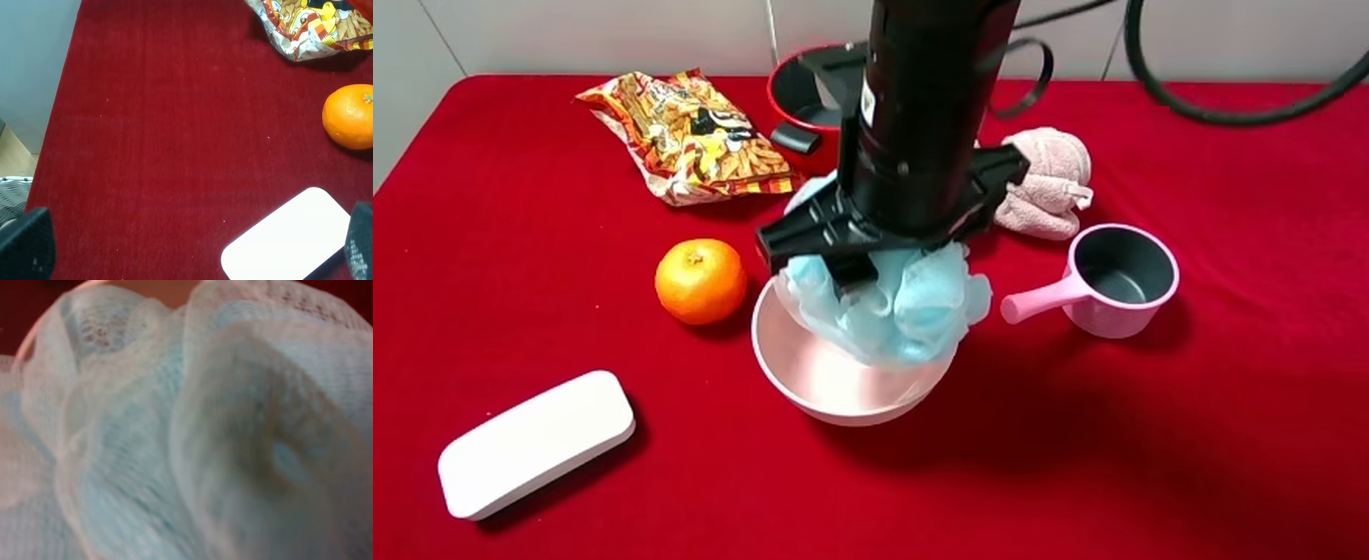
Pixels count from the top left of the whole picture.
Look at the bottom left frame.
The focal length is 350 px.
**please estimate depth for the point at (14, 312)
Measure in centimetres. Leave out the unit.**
21.8

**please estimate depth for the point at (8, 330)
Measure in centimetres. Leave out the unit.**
22.1

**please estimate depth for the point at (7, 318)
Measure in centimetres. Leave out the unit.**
21.9

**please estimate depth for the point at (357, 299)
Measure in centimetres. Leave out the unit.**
20.0

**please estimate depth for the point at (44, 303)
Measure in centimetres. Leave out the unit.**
21.4

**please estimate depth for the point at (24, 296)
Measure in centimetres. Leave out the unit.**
21.5

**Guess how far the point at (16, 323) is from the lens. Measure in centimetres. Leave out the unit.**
22.0

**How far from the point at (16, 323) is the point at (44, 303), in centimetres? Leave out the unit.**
2.2

